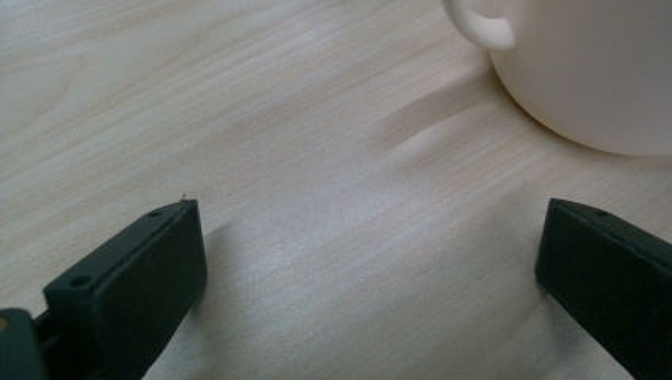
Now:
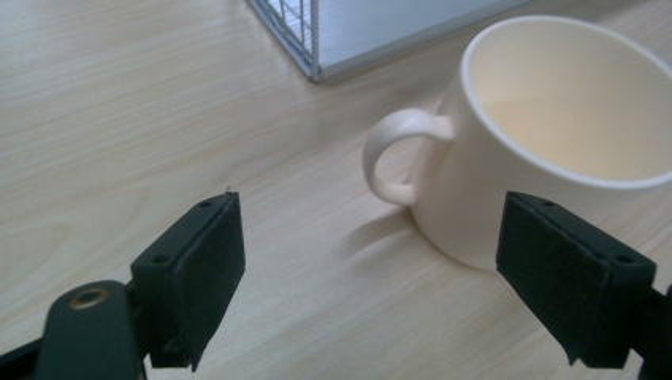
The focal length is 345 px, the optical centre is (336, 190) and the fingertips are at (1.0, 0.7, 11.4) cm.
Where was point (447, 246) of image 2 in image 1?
[561, 123]
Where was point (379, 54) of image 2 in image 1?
out of view
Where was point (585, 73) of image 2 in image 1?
out of view
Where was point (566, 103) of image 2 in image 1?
out of view
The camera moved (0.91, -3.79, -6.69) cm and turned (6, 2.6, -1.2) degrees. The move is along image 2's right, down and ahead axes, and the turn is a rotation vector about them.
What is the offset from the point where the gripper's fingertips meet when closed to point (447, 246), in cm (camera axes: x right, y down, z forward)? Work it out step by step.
Match in image 1: (561, 123)
Lens distortion: small
Corrected for the turn = (561, 123) rotated by (-6, -2.6, 1.2) degrees = (537, 166)
Disparity in x = 537 − 447 = 90 px
Pixels from centre = 537 − 336 = 201 px
Depth = (focal length × move right − pixels from centre × move ahead) ÷ disparity = (345 × 0.91 − 201 × (-6.69)) ÷ 90 = (313.95 − (-1344.69)) ÷ 90 = 1658.64 ÷ 90 = 18.4 cm
Right of the camera = (x − centre x) × depth ÷ focal length = (447 − 336) × 18.4 ÷ 345 = 5.9 cm
Down from the camera = (y − centre y) × depth ÷ focal length = (246 − 190) × 18.4 ÷ 345 = 3.0 cm
From the fingertips = (right, down, depth) − fingertips = (5.9, 3.0, 18.4) − (1.0, 0.7, 11.4) = (4.9, 2.3, 7.0) cm
If I closed now, would that point be between the fingertips? no
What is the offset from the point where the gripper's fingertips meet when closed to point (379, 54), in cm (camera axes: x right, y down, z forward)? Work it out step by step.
Match in image 1: out of view, so can't triangulate
Depth by eye ≈ 24.3 cm
Right of the camera = (x − centre x) × depth ÷ focal length = (379 − 336) × 24.3 ÷ 345 = 3.0 cm
Down from the camera = (y − centre y) × depth ÷ focal length = (54 − 190) × 24.3 ÷ 345 = -9.6 cm
From the fingertips = (right, down, depth) − fingertips = (3.0, -9.6, 24.3) − (1.0, 0.7, 11.4) = (2.0, -10.3, 12.9) cm
If I closed now, would that point be between the fingertips? no
